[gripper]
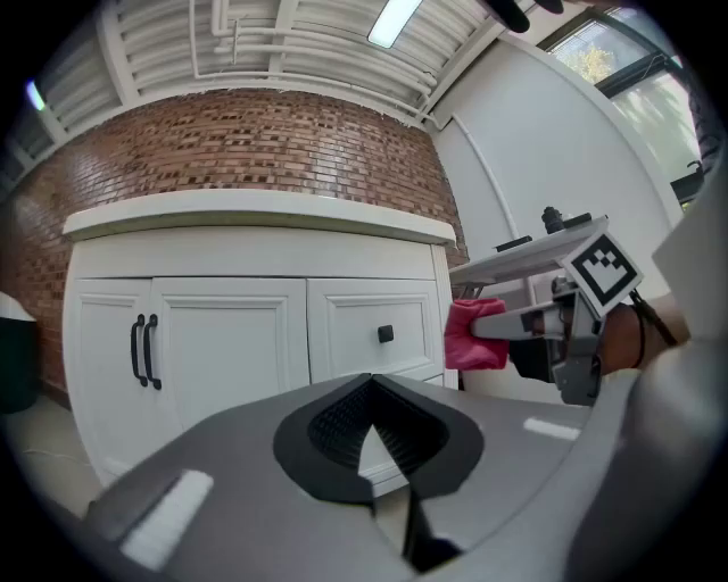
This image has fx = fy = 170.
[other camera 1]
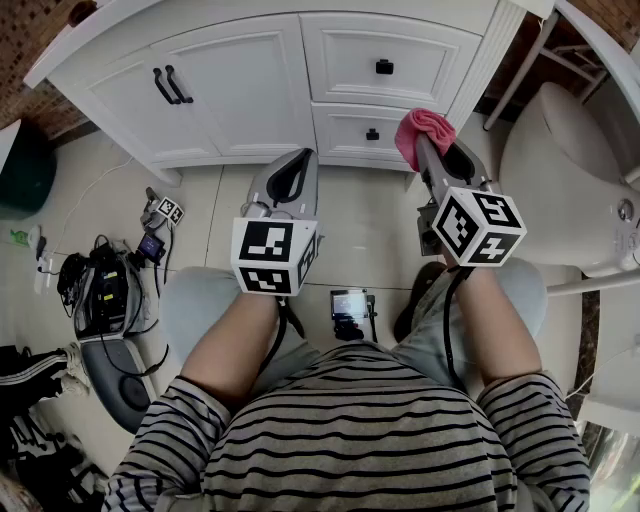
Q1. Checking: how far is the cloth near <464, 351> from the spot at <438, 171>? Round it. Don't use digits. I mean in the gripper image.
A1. One hundred seventy-four centimetres

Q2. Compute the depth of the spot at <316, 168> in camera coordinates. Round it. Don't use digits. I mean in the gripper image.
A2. Eighty-six centimetres

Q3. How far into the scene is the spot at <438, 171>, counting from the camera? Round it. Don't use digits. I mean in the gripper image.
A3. One hundred thirty-four centimetres

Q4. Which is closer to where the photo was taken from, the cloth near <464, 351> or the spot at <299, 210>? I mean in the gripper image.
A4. The cloth near <464, 351>

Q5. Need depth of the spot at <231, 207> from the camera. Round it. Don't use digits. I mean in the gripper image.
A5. Twenty-two centimetres

